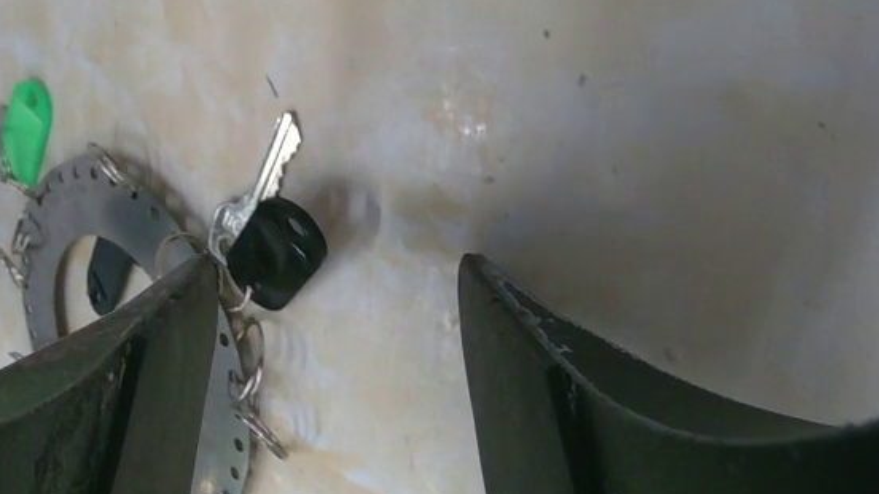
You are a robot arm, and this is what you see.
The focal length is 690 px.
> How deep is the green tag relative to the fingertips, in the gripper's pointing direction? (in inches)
4.3 in
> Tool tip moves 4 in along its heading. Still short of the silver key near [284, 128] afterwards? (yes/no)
no
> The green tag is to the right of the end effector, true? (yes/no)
no
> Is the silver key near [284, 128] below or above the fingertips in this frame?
above
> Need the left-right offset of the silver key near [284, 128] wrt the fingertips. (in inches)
left: 0.6 in
